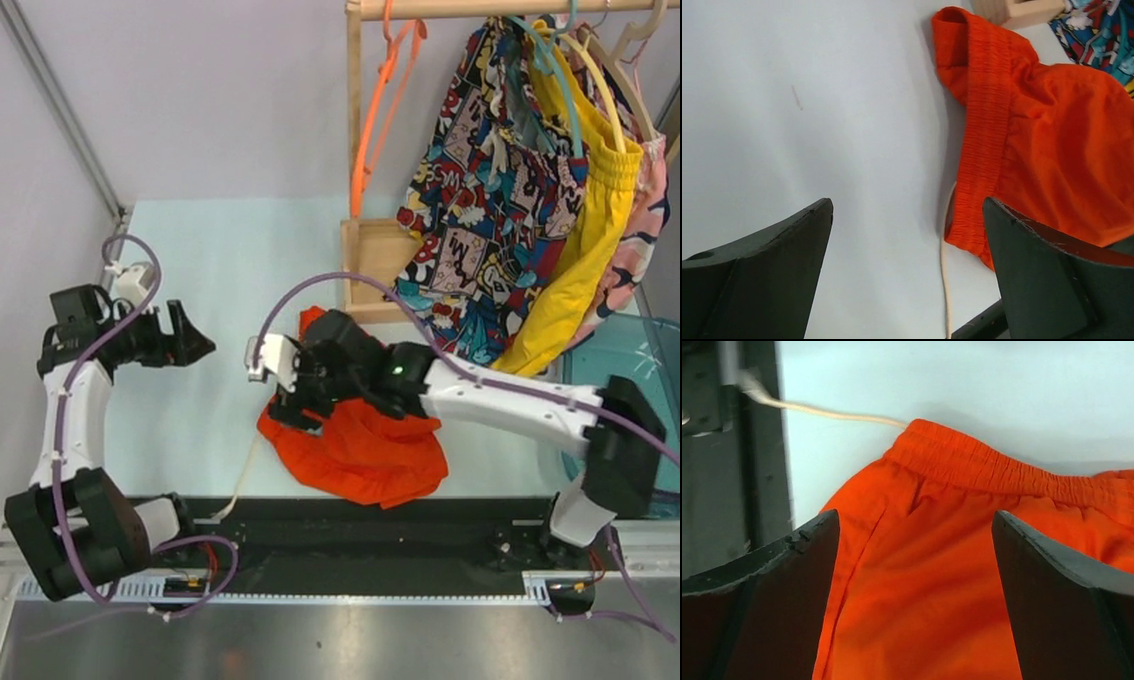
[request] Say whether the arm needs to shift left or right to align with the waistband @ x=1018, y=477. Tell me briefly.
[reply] I'd say right.
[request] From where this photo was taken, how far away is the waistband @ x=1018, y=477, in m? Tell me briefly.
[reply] Depth: 0.281 meters.
